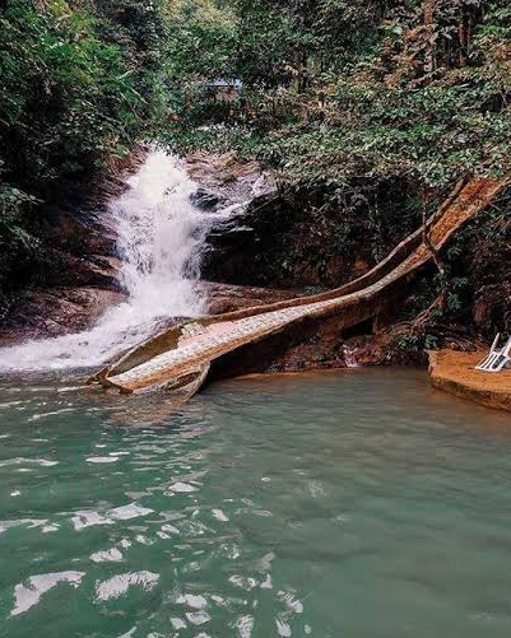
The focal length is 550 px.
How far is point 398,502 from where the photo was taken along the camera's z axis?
3.60m

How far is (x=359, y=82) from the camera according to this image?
9290mm

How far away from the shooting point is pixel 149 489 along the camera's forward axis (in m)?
3.84

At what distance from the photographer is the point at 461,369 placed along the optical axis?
23.3 ft

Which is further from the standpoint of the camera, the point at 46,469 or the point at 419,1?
the point at 419,1

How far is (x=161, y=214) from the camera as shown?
48.5 ft

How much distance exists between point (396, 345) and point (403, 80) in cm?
451

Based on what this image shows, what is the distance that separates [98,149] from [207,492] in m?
12.0

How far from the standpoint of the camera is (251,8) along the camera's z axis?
547 inches

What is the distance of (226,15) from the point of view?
2669 cm

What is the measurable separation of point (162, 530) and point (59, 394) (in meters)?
3.91

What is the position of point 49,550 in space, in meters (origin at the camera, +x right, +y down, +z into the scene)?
(-1.09, 1.22, 2.97)

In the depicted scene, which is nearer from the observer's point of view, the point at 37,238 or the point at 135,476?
the point at 135,476

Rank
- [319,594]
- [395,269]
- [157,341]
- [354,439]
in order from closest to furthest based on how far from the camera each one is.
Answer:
[319,594], [354,439], [157,341], [395,269]

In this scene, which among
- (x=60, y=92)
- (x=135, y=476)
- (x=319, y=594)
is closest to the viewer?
(x=319, y=594)

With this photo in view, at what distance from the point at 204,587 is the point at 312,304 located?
24.7 ft

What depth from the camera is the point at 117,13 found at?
20279 millimetres

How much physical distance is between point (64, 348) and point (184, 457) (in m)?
5.77

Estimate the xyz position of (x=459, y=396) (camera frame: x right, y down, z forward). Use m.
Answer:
(2.36, 0.90, 6.42)

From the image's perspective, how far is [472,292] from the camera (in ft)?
33.2

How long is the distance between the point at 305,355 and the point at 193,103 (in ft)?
21.7

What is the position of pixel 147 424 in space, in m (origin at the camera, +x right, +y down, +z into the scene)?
(-1.06, 1.04, 5.48)
